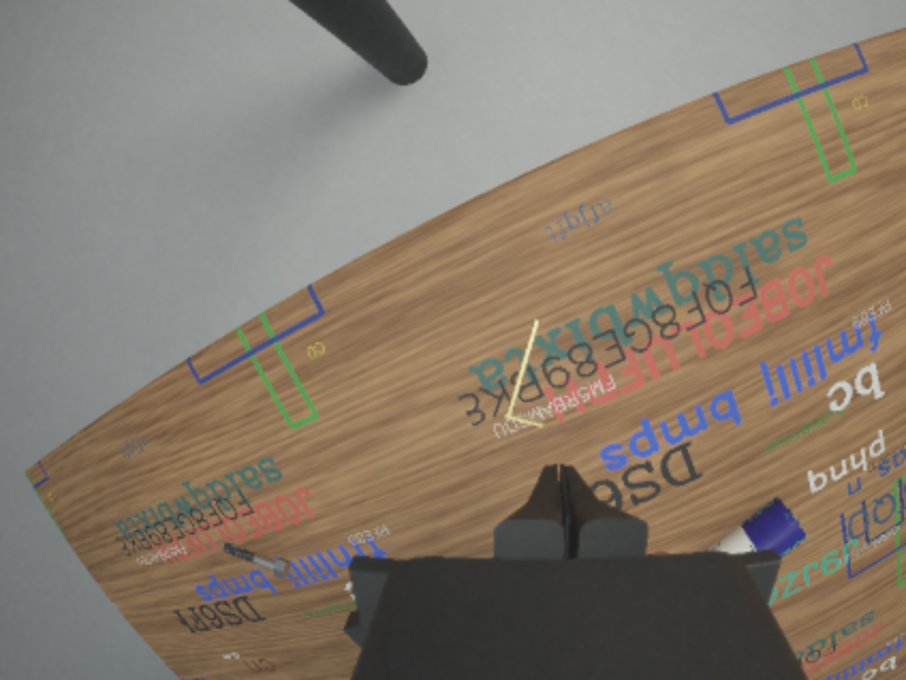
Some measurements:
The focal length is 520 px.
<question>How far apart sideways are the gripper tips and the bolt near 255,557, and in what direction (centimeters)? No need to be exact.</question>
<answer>left: 19 cm</answer>
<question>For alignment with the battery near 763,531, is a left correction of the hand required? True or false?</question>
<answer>false</answer>
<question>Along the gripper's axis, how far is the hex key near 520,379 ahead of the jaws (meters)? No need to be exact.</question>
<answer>around 0.10 m</answer>
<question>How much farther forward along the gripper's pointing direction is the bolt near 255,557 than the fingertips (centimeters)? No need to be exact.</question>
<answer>around 10 cm</answer>
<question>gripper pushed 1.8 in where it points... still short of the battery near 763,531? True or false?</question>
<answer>true</answer>
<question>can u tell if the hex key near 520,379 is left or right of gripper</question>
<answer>left</answer>
